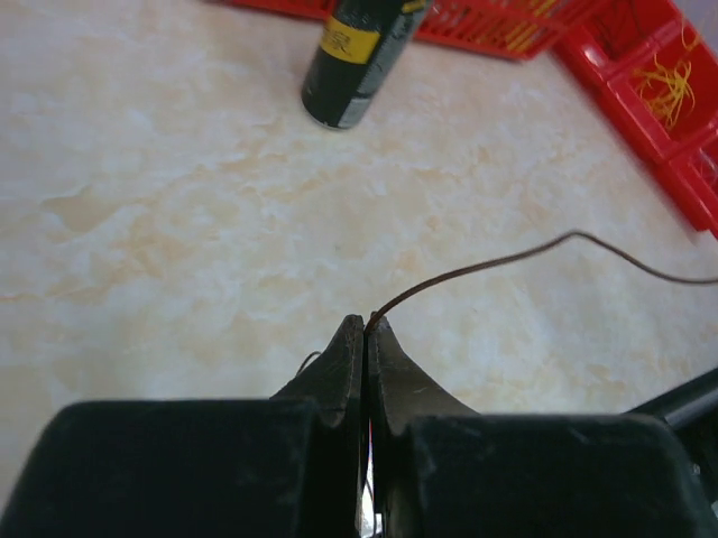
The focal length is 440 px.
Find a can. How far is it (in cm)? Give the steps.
Location: (367, 33)
Opposite edges: (324, 29), (388, 70)
Size in pixels = sqrt((388 - 324)^2 + (70 - 29)^2) = 76 px
Physical size: about 5.2 cm
Depth = focal length * physical size / size in pixels = 440 * 5.2 / 76 = 30.1 cm
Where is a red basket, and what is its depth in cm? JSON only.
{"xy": [507, 28], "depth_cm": 44.8}
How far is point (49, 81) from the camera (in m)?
0.287
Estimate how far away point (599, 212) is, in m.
0.491
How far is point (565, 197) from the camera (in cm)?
47.3
